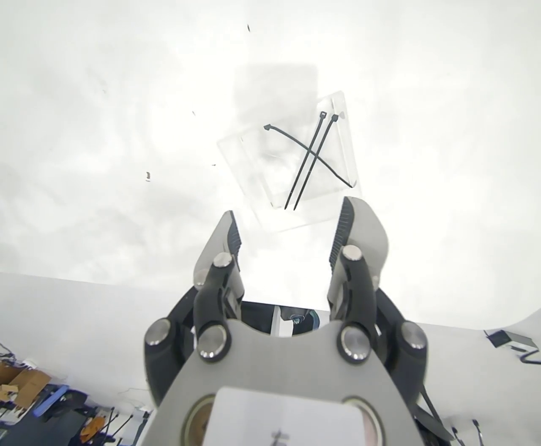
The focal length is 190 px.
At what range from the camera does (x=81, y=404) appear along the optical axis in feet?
9.877

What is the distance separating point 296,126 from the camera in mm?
168

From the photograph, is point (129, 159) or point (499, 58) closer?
point (499, 58)

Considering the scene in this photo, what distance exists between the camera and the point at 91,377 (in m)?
2.643

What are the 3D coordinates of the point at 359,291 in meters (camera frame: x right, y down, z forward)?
(0.027, 0.030, 0.069)

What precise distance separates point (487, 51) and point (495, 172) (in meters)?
0.104

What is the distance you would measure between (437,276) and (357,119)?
238 mm

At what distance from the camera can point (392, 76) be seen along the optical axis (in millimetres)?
143

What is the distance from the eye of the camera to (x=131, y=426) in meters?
3.065

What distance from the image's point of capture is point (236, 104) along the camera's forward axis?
0.161 m

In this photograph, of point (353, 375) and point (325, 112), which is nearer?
point (353, 375)

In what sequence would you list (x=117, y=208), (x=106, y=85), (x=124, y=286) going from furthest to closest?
(x=124, y=286) → (x=117, y=208) → (x=106, y=85)

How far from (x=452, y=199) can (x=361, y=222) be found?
16.9 centimetres

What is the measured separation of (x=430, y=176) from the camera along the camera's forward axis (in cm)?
18.2

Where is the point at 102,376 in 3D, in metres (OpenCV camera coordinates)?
(-2.564, 2.339, 2.604)

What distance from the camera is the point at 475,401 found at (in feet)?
6.856

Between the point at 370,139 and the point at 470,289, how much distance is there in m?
0.264

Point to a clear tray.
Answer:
(252,174)

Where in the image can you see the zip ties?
(314, 158)
